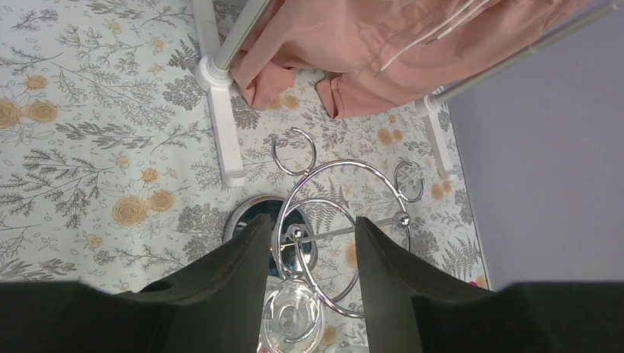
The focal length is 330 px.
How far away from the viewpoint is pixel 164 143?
18.91 inches

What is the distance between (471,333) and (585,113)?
2.716ft

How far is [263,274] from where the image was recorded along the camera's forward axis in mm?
126

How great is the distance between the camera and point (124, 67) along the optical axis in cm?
47.9

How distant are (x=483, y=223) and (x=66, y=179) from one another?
0.855 metres

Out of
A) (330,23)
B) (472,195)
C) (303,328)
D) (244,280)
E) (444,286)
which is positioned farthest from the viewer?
(472,195)

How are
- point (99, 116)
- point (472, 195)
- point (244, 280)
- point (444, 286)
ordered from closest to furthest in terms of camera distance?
point (444, 286), point (244, 280), point (99, 116), point (472, 195)

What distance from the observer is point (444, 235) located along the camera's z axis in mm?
727

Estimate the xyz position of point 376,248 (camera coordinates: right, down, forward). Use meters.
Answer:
(0.020, 0.022, 0.102)

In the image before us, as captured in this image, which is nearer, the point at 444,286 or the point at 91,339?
the point at 91,339

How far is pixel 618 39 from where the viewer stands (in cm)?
61.5

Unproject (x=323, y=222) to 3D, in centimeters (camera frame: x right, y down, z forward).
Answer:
(2.0, 8.0, 57.9)

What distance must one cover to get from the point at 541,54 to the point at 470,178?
320 mm

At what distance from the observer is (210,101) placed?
0.520 meters

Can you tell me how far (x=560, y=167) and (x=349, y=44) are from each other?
55.1 cm

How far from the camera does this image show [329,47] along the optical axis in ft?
1.496

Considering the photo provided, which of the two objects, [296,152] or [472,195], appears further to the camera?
[472,195]

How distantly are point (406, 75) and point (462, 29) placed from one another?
0.124 metres

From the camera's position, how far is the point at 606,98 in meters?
0.629

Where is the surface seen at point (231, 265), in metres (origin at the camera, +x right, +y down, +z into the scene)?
(-0.022, 0.024, 0.090)

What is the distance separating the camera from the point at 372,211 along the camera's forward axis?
64.2 cm

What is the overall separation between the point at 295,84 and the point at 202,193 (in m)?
0.272

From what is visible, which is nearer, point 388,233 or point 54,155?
point 54,155
